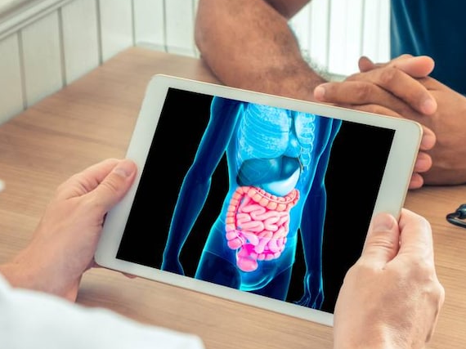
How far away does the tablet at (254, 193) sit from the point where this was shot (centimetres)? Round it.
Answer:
Depth: 98 centimetres.
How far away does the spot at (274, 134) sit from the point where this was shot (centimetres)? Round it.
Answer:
Depth: 99 centimetres.
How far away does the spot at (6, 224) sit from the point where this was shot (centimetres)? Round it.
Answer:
Depth: 107 centimetres.
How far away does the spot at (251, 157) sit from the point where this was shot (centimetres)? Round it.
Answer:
Depth: 99 centimetres.
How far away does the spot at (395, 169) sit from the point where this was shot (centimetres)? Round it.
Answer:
Depth: 96 centimetres.
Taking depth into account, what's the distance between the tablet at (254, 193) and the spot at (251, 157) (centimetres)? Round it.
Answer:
The distance is about 3 centimetres.
